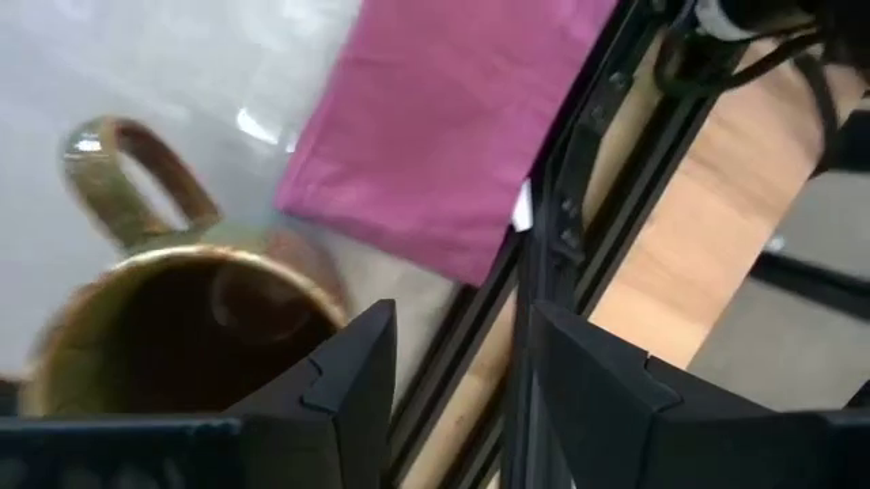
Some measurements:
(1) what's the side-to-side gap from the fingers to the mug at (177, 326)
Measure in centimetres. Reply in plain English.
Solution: The side offset from the fingertips to the mug at (177, 326) works out to 13.9 cm to the left.
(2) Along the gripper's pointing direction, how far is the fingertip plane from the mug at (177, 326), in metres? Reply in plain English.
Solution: The fingertips would come level with the mug at (177, 326) after a forward move of 0.095 m.
